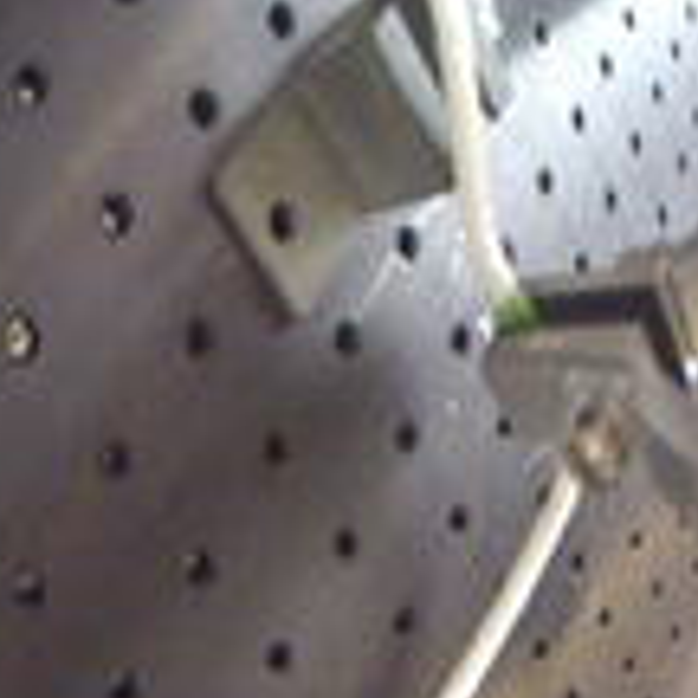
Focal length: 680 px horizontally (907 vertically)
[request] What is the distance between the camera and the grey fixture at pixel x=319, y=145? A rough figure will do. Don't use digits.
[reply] Six inches.
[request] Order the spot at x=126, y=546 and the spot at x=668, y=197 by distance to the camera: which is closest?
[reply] The spot at x=126, y=546.
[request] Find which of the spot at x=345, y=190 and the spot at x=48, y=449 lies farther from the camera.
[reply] The spot at x=345, y=190.
